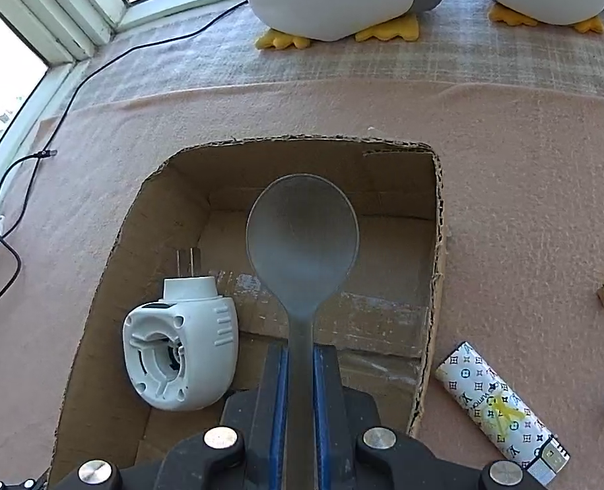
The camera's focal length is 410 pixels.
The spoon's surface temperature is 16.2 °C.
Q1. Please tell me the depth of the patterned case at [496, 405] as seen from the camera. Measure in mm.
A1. The camera's distance to the patterned case at [496, 405] comes out to 160 mm.

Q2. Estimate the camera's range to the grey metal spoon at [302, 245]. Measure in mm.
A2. Along the camera's viewing axis, the grey metal spoon at [302, 245] is 137 mm out.

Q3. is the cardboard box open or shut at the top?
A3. Open

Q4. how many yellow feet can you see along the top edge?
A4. There are four yellow feet in view.

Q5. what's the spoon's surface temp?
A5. The spoon's surface temperature is 16.2 °C.

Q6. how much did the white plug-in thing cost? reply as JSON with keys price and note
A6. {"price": null, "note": "can't tell the price from the photo"}

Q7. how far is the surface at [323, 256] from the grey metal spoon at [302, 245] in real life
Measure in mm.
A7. The straight-line distance between the grey metal spoon at [302, 245] and the surface at [323, 256] is 8 mm.

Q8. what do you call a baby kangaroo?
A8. A joey

